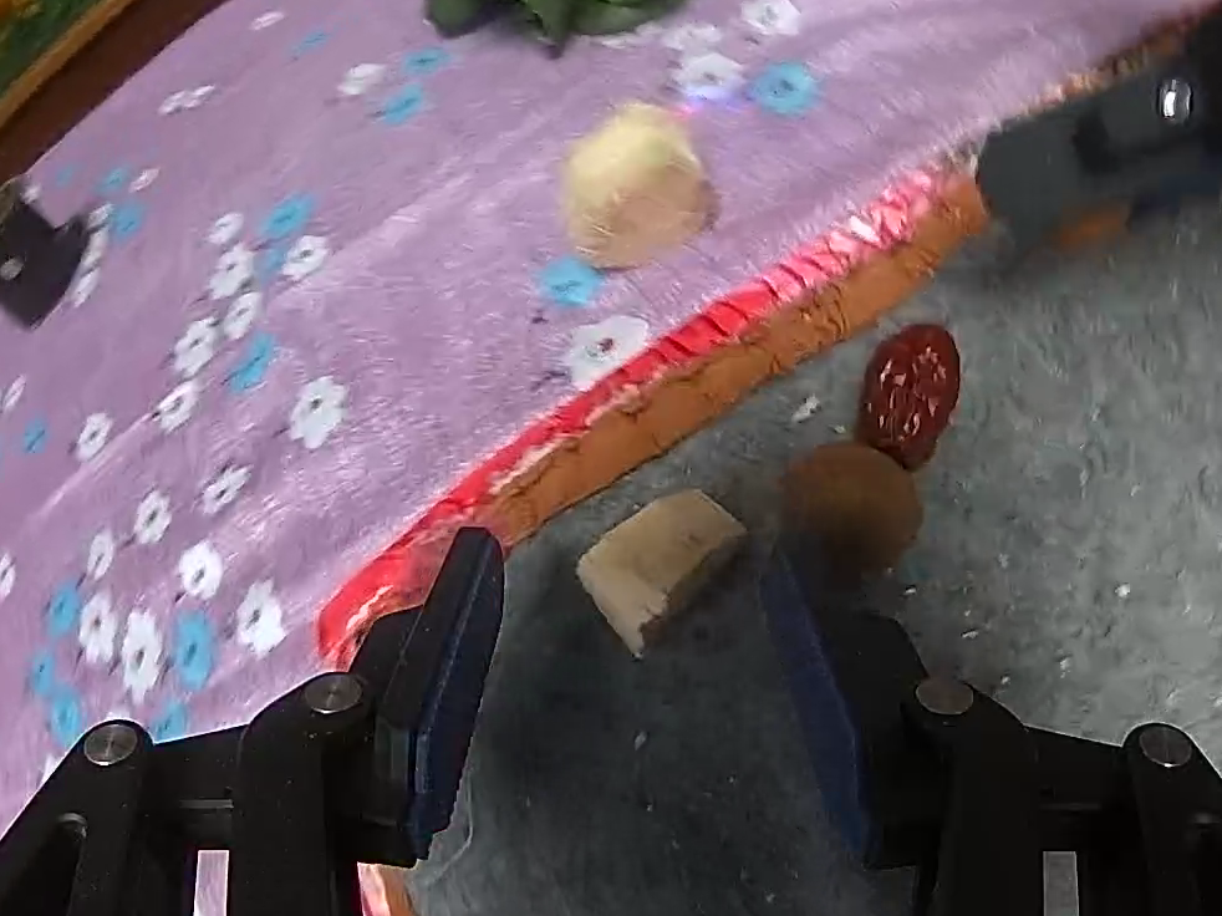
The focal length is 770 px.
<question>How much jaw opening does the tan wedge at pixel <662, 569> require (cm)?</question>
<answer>1.9cm</answer>
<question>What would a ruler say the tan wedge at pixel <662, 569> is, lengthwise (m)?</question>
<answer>0.029m</answer>
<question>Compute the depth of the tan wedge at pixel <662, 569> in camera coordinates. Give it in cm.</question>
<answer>12.9cm</answer>
